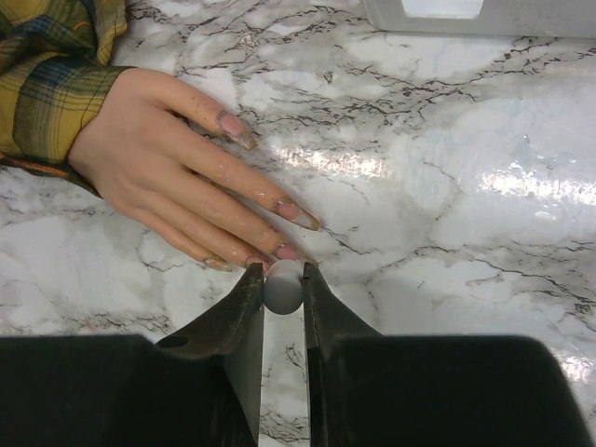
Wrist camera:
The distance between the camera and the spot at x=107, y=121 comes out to 19.9 cm.
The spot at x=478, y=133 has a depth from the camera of 16.7 cm.
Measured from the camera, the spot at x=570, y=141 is 15.4 cm away.
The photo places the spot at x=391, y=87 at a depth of 17.9 cm.
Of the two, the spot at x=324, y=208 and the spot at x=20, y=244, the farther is the spot at x=20, y=244.
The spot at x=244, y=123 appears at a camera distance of 20.8 cm.
